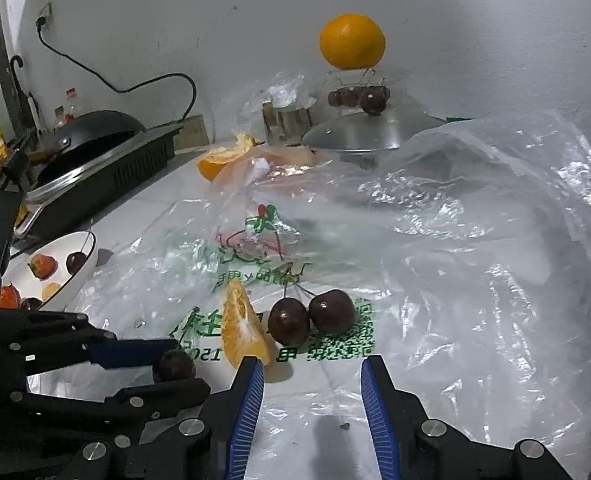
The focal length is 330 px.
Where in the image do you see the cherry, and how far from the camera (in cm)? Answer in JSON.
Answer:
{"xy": [174, 365], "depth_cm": 17.5}

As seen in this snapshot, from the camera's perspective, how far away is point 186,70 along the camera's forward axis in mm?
688

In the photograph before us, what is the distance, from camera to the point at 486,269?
15.4 centimetres

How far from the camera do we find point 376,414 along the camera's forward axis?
3.46 inches

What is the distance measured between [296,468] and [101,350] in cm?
12.8

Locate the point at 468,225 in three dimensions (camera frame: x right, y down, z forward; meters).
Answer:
(0.090, -0.010, 0.159)

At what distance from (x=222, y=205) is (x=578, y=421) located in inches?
10.27

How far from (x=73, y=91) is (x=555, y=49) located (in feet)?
3.849

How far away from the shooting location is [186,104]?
2.413 ft

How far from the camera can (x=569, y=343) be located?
0.090 m

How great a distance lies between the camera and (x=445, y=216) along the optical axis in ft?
0.552

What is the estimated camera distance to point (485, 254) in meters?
0.154

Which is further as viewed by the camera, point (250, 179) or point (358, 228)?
point (250, 179)

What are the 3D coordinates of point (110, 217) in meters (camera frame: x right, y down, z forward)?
(-0.308, -0.045, 0.496)

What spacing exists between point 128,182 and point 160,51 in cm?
36.7

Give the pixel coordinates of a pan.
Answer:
(100, 150)

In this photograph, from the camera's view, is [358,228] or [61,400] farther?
[358,228]

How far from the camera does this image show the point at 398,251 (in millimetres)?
199
